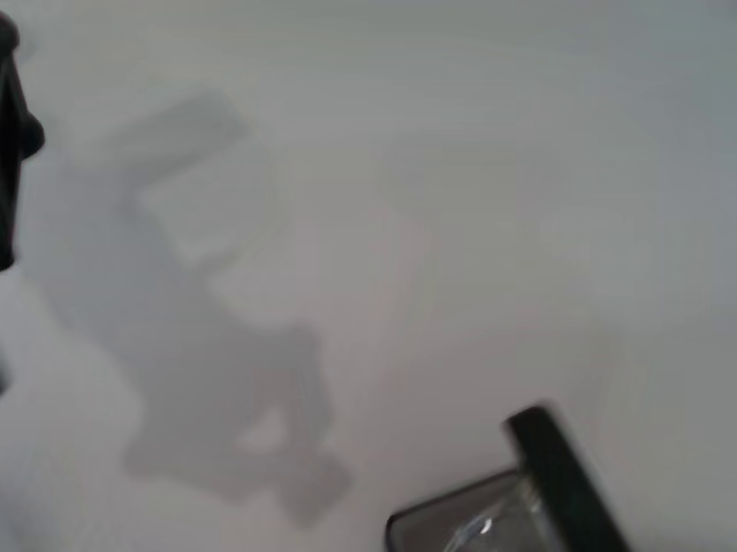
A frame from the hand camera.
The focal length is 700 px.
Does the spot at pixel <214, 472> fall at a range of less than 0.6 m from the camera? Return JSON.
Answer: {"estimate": true}
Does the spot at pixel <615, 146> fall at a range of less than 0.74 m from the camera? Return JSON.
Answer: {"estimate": true}
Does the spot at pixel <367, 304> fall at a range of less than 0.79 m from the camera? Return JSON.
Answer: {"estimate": true}
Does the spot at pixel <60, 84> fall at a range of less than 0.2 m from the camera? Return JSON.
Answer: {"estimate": false}
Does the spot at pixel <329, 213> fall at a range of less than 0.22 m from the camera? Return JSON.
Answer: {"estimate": false}
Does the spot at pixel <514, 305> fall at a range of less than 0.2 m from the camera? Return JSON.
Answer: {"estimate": false}
